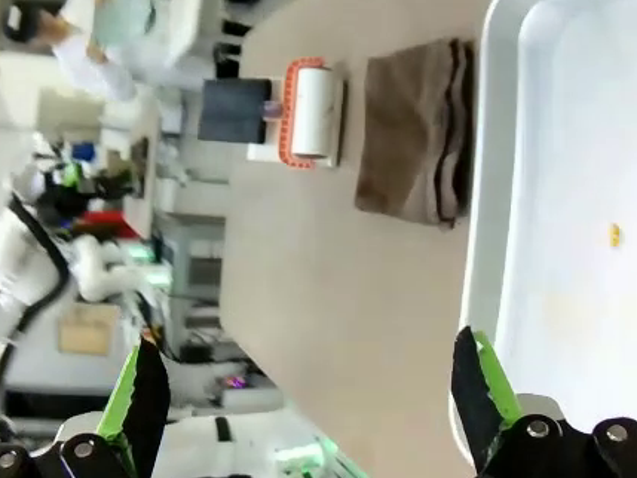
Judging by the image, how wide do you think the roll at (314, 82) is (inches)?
Something like 1.8 in.
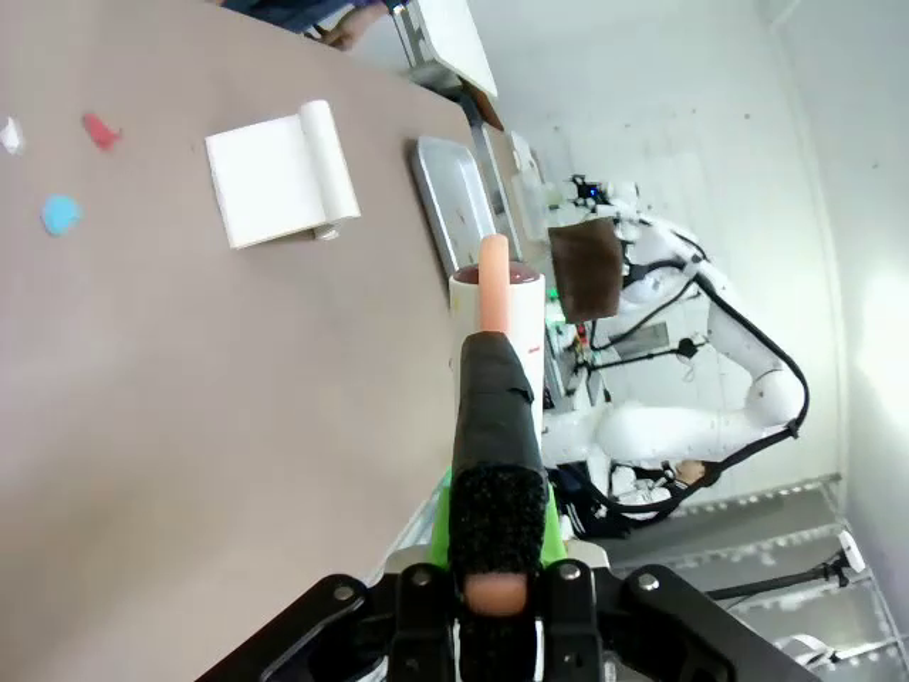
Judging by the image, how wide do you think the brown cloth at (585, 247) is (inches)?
Something like 4.5 in.
